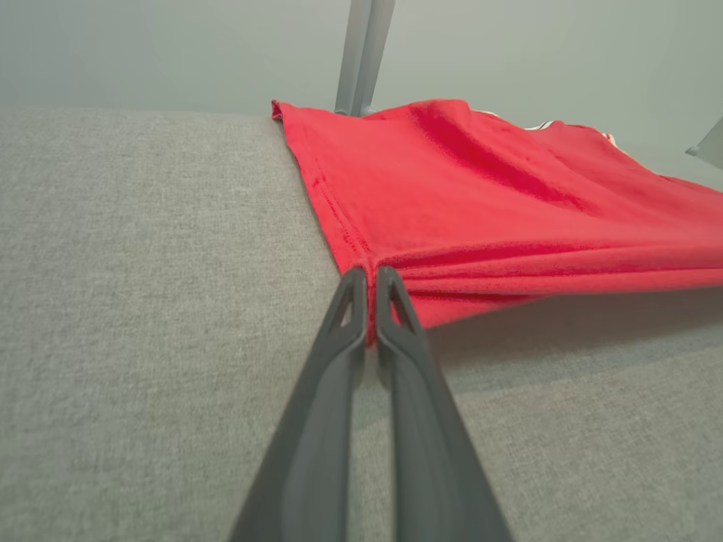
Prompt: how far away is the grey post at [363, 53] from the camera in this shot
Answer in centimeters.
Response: 57.9 centimeters

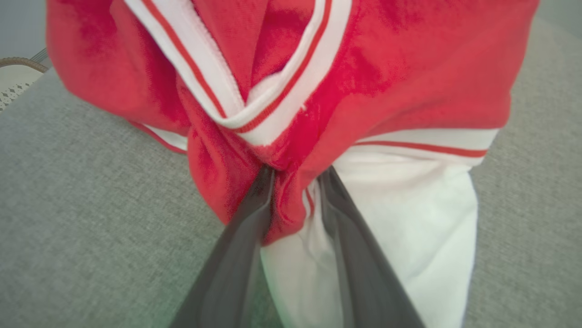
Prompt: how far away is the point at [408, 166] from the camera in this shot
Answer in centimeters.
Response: 10.4 centimeters

